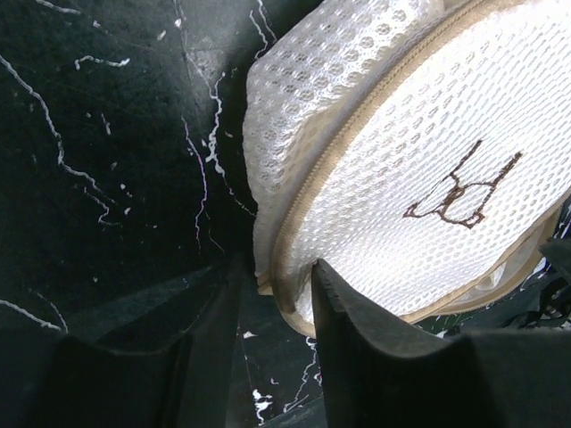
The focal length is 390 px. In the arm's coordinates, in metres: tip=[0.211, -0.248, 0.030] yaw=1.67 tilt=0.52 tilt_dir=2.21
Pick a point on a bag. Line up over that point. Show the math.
Bag: pixel (433, 102)
Going straight down, the gripper lands at: (274, 263)
Gap right in the image ≈ 0.040 m
Gap up in the image ≈ 0.064 m
Image right, in the arm's axes = (cos(yaw), sin(yaw)) = (cos(1.67), sin(1.67)) = (-0.099, 0.995)
Image up, in the arm's axes = (-sin(yaw), cos(yaw)) = (-0.995, -0.099)
Move = gap right × image right + gap up × image up = 0.040 × (-0.099, 0.995) + 0.064 × (-0.995, -0.099) = (-0.068, 0.033) m
Target = tip + move = (0.211, -0.248) + (-0.068, 0.033) = (0.143, -0.215) m
Length of the move = √((-0.068)² + 0.033²) = 0.076 m
Lined up to begin with (within 0.02 m)? 0.076 ≥ 0.02, so no
